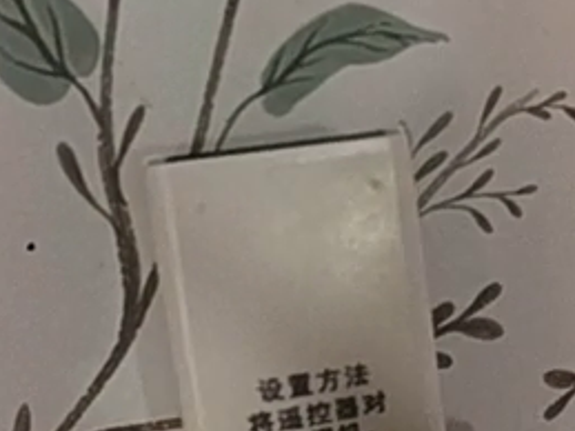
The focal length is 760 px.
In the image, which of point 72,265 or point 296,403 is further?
point 72,265

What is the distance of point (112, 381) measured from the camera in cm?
10.1

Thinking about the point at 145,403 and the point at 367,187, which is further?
the point at 145,403

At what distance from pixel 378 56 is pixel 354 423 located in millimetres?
53

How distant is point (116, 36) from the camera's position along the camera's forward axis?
0.329ft

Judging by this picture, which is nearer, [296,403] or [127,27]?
[296,403]

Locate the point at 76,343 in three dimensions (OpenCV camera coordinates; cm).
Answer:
(-2.9, 1.8, 10.0)

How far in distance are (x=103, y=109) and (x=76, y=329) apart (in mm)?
30

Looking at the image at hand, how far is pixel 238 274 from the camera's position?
78 mm

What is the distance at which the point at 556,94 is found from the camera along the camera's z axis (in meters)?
0.110

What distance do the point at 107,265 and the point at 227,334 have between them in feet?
0.098

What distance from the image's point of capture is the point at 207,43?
0.102 metres

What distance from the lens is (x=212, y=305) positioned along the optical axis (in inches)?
3.05

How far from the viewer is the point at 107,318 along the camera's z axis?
101 mm

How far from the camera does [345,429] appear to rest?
0.079 m

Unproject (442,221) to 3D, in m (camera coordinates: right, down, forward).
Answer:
(0.022, 0.001, 0.108)

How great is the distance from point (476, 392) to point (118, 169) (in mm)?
61
